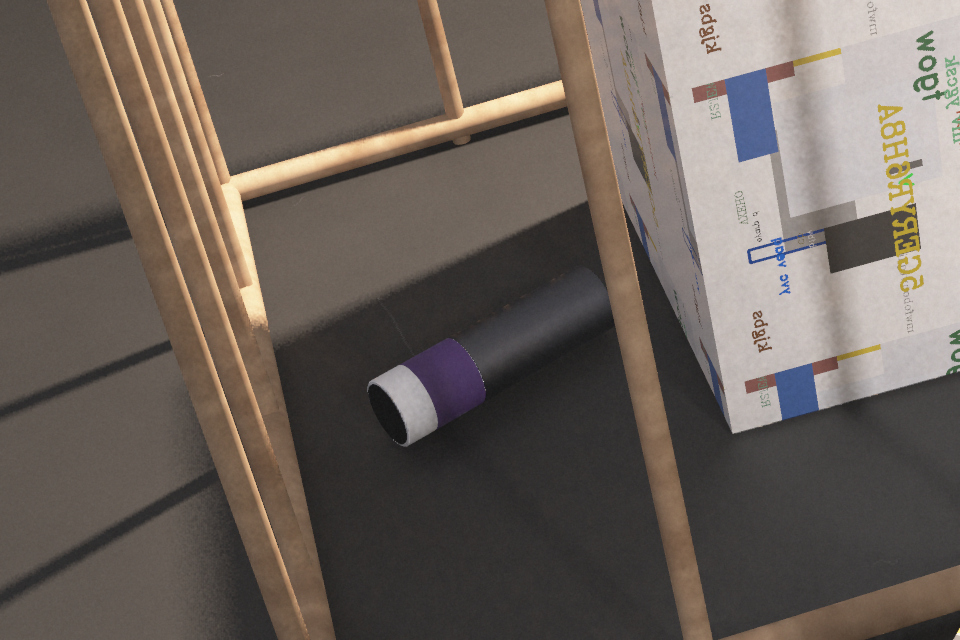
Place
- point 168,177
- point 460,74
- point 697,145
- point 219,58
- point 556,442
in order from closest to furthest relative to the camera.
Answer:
point 168,177, point 697,145, point 556,442, point 460,74, point 219,58

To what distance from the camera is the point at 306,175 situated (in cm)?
47.9

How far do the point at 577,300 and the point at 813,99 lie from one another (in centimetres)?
7.7

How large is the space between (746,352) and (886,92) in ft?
0.173

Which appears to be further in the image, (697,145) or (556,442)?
(556,442)

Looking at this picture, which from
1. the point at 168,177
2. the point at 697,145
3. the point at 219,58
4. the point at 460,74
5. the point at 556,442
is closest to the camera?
the point at 168,177

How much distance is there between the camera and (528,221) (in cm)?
44.6

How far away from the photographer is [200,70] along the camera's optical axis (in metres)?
0.555

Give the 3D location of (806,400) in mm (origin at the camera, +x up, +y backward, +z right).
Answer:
(-15, -364, 59)

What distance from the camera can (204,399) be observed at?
0.267 meters

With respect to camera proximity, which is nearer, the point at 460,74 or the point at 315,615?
the point at 315,615

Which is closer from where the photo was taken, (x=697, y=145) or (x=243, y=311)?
(x=697, y=145)

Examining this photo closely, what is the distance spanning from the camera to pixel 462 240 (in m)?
0.446

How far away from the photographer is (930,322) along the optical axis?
0.359m

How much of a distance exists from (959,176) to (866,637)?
0.276ft

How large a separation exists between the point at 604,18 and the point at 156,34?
90 mm

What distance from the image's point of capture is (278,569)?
28.4 centimetres

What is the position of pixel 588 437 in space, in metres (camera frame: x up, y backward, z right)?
(-0.022, -0.375, 0.020)

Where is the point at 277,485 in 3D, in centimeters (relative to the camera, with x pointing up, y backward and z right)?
(-2.8, -33.8, -3.4)

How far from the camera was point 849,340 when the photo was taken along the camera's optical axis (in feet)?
1.175

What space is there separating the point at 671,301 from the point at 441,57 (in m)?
0.102

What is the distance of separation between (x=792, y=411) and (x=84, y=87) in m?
0.166

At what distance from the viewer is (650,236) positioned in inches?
16.05
